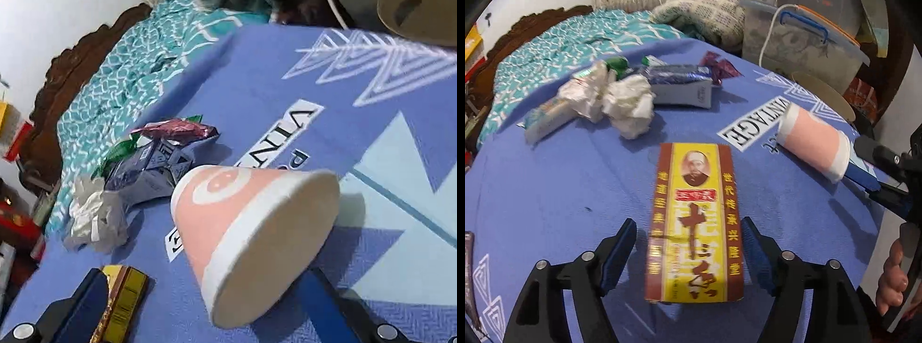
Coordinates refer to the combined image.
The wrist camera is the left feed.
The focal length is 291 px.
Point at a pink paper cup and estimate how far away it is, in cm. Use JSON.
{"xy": [251, 236], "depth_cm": 10.1}
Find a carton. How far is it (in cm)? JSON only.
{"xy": [119, 321], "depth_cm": 20.9}
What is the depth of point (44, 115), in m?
1.988
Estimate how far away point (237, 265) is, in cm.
10.2
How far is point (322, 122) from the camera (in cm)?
18.7
